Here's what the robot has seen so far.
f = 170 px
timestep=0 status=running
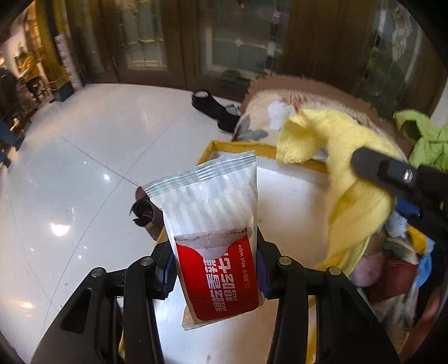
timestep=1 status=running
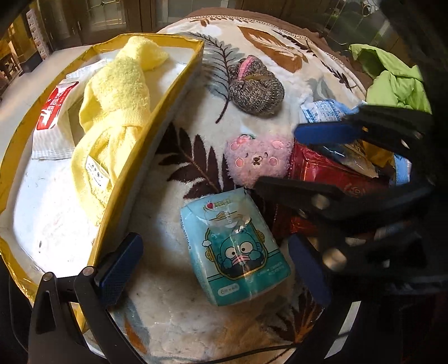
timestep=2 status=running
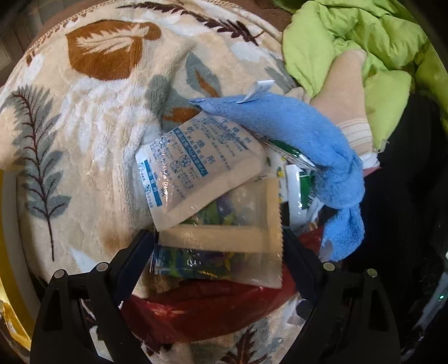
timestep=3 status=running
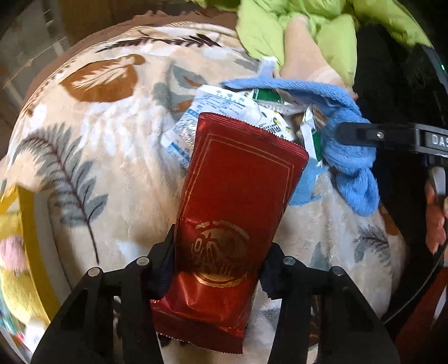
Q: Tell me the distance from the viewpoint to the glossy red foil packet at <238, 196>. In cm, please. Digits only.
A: 8.5
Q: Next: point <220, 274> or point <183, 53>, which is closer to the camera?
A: point <220, 274>
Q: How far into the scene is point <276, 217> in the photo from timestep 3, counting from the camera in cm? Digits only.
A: 8.4
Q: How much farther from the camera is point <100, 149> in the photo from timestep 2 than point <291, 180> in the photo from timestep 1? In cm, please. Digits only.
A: 2.1
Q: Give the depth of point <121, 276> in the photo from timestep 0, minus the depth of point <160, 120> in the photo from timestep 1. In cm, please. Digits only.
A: -4.9
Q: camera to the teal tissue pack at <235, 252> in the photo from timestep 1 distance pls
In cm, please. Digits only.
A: 10.2
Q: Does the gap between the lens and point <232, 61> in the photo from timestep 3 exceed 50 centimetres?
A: nope
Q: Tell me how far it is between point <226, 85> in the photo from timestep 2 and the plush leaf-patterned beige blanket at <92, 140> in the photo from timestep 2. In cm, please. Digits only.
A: 13.1
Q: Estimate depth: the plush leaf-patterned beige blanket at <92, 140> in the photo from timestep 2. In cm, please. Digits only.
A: 10.7
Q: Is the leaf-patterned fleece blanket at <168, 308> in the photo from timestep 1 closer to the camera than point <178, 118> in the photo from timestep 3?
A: yep
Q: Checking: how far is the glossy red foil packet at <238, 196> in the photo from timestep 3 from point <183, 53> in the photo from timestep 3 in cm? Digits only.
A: 23.1
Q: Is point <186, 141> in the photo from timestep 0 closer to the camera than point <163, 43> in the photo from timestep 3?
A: nope
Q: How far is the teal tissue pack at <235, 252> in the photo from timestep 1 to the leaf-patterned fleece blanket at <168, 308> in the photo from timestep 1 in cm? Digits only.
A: 7.1
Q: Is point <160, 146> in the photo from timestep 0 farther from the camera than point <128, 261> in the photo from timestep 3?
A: yep
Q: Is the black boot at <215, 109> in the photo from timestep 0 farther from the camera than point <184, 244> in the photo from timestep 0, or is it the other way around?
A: black boot at <215, 109> in the photo from timestep 0
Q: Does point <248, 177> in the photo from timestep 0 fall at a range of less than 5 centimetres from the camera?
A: nope
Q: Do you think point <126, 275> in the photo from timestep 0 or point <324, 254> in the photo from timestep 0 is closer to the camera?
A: point <126, 275> in the photo from timestep 0
